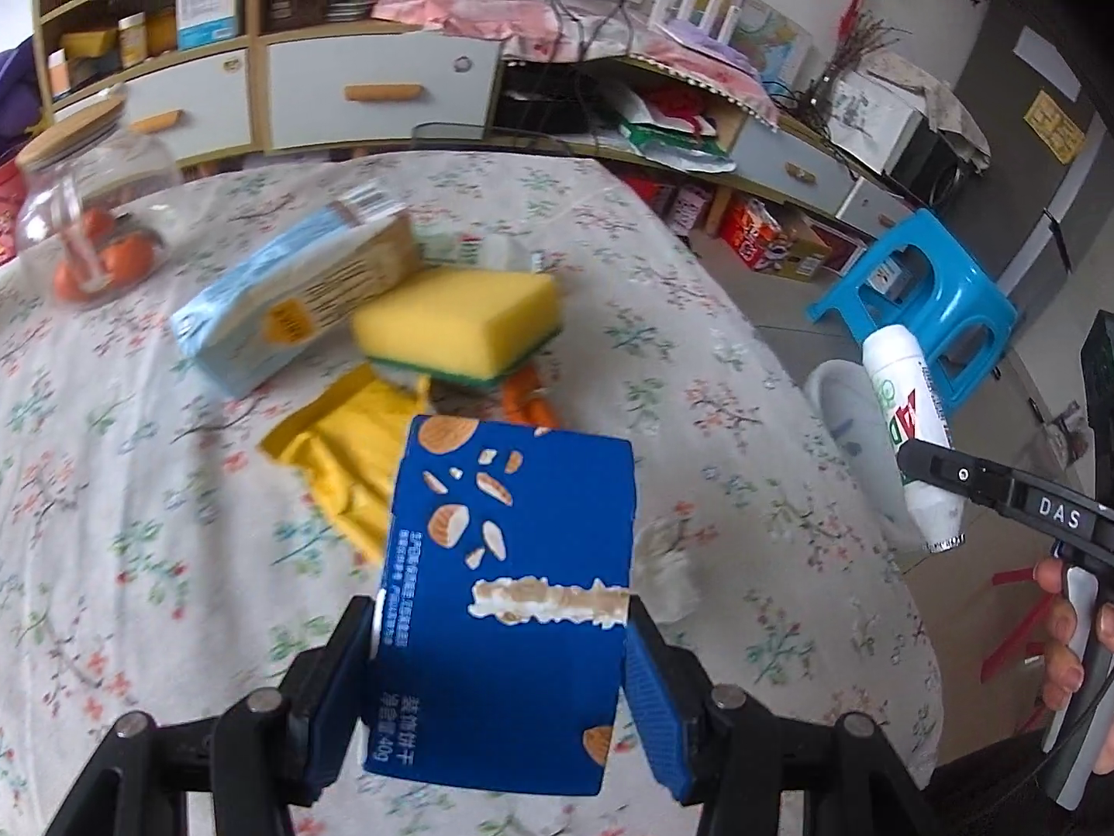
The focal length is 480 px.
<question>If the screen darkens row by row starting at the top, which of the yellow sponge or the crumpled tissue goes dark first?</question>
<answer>the yellow sponge</answer>
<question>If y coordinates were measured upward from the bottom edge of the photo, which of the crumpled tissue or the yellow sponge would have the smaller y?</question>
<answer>the crumpled tissue</answer>
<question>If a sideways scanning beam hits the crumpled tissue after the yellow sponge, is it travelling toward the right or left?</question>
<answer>right</answer>
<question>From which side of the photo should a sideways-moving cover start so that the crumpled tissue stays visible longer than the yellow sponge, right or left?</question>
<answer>left</answer>
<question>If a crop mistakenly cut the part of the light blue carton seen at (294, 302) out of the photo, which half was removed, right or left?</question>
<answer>left</answer>
